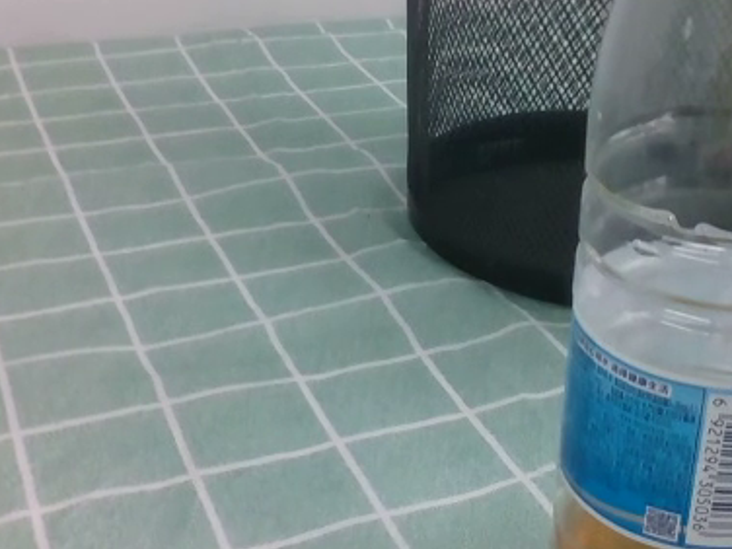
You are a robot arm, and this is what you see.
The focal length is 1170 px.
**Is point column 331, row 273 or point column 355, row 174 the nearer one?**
Point column 331, row 273 is in front.

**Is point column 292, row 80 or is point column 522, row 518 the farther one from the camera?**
point column 292, row 80

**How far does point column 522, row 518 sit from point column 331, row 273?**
Around 16.1 cm, point to point.

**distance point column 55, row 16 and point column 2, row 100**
Around 8.9 cm.

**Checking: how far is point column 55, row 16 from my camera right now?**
Approximately 69.7 cm.

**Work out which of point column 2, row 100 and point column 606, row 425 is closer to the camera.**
The closer one is point column 606, row 425.

